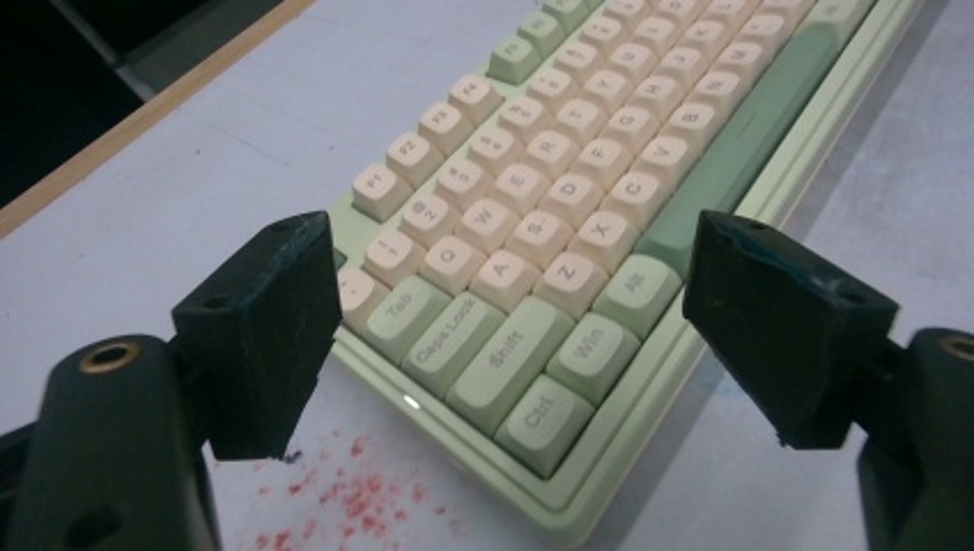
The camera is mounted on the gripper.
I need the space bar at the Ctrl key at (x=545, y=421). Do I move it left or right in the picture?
left
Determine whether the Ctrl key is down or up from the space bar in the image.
down
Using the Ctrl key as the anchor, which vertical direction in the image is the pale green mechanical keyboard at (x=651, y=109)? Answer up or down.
up
